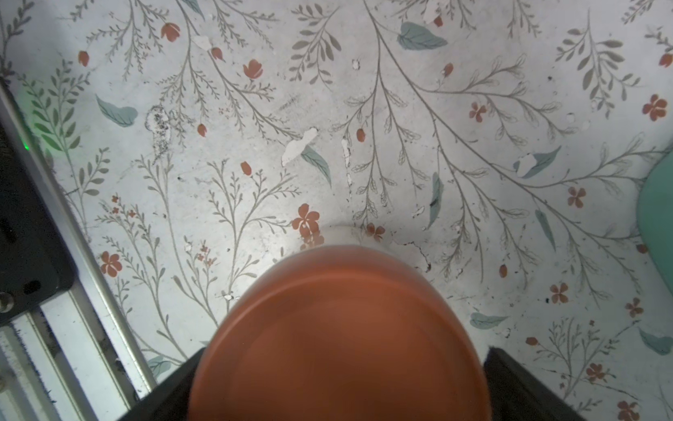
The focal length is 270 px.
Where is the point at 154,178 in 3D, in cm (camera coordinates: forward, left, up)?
(18.6, 11.9, 2.0)

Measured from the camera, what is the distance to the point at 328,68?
0.595 feet

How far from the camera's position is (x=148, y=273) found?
0.613 ft

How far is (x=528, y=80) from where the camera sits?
6.97 inches

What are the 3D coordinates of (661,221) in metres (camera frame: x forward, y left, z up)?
(0.160, -0.205, -0.007)

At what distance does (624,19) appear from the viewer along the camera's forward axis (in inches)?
6.86

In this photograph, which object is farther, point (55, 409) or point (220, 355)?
point (55, 409)

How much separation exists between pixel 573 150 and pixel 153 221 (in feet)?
0.939

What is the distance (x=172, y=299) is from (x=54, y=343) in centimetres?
8.5

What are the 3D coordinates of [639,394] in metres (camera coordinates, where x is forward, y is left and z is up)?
(0.178, -0.212, -0.120)

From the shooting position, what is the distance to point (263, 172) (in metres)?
0.183

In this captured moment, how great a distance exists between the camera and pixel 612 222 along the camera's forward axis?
0.580 ft

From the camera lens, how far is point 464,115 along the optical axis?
7.04 inches

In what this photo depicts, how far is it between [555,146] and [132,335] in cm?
30.8

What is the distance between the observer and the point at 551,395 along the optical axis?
0.069m

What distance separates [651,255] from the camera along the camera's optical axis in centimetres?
17.2

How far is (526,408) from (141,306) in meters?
0.214

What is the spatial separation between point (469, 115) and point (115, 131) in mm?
234

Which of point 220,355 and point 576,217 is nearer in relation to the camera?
point 220,355

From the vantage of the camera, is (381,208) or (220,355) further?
(381,208)

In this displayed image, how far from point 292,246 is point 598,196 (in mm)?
212
